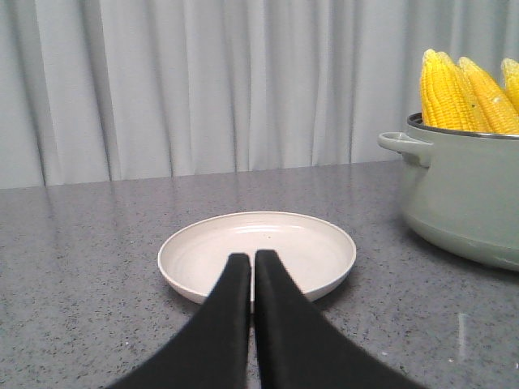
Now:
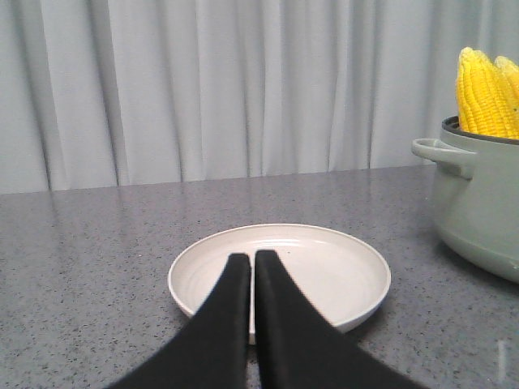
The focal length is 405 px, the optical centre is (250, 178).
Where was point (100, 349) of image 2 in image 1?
[97, 319]
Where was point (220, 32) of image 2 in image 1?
[208, 33]
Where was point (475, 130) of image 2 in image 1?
[435, 124]
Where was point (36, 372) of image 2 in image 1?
[40, 338]
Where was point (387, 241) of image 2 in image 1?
[359, 227]
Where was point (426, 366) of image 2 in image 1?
[383, 328]
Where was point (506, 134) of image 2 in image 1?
[461, 128]
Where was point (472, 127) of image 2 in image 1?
[432, 121]
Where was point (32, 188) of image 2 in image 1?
[29, 183]
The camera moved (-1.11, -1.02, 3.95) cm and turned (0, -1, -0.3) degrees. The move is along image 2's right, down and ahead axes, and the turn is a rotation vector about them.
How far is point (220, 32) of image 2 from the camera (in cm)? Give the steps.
Same point in image 1: (208, 33)
Lens distortion: small
Corrected for the turn = (208, 33) rotated by (0, 1, 0.3) degrees = (216, 33)
Parallax in x = 216 - 220 = -4 px, too small to triangulate
Estimated depth: about 70.7 cm
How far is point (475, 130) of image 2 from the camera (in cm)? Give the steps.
Same point in image 1: (435, 124)
Lens distortion: small
Corrected for the turn = (435, 124) rotated by (0, 1, 0.3) degrees = (444, 125)
Parallax in x = 444 - 475 = -31 px
Pixels from centre = 444 - 250 = 194 px
Depth = (focal length * move right - pixels from centre * move ahead) / parallax = (405 * (-1.11) - 194 * 3.95) / (-31) = (-449.55 - 766.3) / (-31) = -1215.85 / (-31) = 39.2 cm
